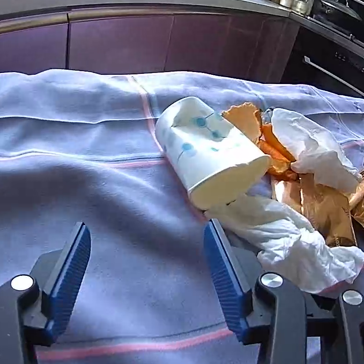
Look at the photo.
For my lab report, what is the width of the white paper cup seen at (209, 157)?
Answer: 9.0 cm
How far is the cloth-covered bench seen at (5, 179) from the white paper cup seen at (209, 157)?
Answer: 14.2 cm
